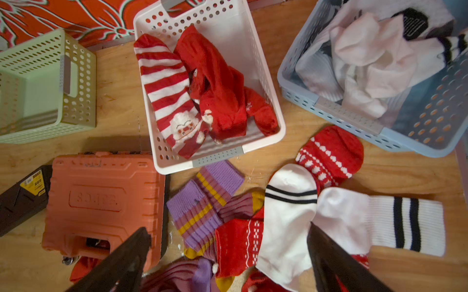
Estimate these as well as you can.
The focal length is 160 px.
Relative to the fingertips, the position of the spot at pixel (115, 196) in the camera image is higher.
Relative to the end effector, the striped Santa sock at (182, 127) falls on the left.
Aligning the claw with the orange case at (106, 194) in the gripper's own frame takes 239 mm left and 138 mm down.
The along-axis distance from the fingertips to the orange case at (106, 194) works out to 177 mm.
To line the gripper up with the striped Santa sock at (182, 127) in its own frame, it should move 87 mm left and 24 mm down.
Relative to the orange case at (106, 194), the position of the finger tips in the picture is lower.
